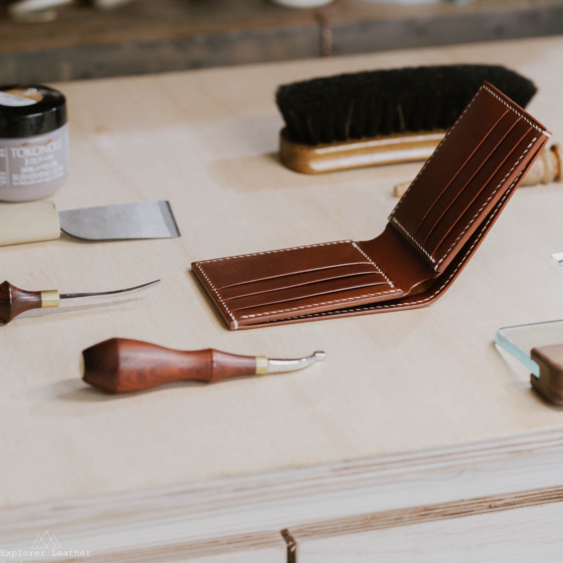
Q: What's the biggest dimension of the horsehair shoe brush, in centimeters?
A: About 17.6 cm
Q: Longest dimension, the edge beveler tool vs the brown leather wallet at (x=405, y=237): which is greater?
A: The brown leather wallet
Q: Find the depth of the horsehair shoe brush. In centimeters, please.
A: About 77.1 cm
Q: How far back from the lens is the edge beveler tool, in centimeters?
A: About 54.9 cm
